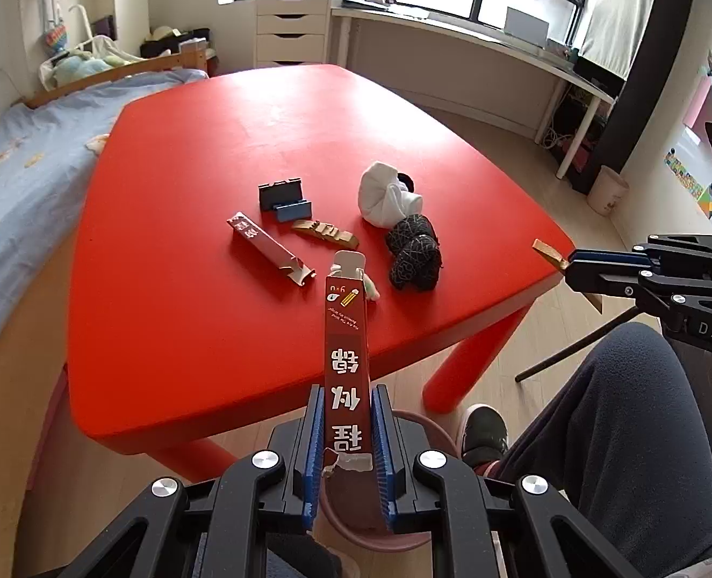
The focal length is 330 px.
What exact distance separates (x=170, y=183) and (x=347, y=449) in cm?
34.6

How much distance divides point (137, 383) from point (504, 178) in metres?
0.46

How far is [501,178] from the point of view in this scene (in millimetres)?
398

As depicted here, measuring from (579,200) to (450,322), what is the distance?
1.74 metres

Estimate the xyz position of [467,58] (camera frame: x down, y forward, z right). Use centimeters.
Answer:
(-142.5, 157.5, 68.0)

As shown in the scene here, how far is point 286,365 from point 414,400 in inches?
21.70

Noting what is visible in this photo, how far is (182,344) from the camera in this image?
0.20 metres

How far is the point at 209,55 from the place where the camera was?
1561 mm

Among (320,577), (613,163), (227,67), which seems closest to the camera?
(320,577)

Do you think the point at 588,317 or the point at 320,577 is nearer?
the point at 320,577

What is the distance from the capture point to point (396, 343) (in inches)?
8.76

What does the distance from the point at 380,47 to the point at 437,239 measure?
197.6 cm

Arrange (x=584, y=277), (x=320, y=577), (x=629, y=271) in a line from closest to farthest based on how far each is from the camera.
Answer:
1. (x=629, y=271)
2. (x=584, y=277)
3. (x=320, y=577)

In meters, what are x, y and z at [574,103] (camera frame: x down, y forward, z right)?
(-1.171, 1.458, 1.332)

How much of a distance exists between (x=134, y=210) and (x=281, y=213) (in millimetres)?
168

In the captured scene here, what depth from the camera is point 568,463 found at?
27.0 cm

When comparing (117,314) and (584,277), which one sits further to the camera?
(117,314)

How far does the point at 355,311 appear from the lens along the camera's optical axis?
5.20 inches

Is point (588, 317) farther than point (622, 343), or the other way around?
point (588, 317)

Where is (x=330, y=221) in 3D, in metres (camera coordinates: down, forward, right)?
(-0.061, 0.295, -0.023)

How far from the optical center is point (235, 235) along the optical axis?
27.2 centimetres

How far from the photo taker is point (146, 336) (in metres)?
0.20

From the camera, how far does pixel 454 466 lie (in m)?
0.07
